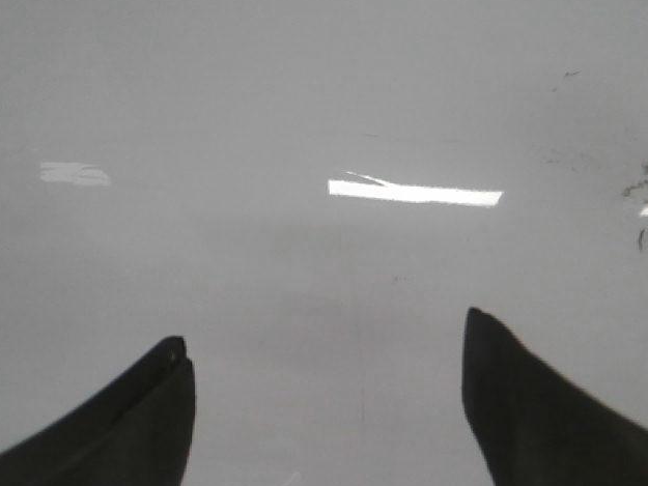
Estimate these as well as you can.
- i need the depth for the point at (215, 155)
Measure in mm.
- ~363 mm
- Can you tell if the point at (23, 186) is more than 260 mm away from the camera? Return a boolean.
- true
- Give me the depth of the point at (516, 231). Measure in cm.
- ~34.8 cm
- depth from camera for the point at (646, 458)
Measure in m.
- ~0.067 m
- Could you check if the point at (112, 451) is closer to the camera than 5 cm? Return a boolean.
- false
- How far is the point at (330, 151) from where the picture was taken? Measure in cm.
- ~35.5 cm
